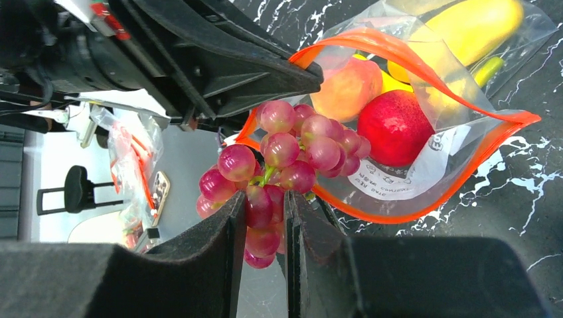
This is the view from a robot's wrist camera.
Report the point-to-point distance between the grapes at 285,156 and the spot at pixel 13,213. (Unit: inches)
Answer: 113.1
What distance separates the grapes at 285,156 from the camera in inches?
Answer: 5.7
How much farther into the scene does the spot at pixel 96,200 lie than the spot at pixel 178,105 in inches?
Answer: 73.6
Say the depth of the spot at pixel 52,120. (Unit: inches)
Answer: 51.6
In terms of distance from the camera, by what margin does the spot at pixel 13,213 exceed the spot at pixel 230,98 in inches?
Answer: 76.2
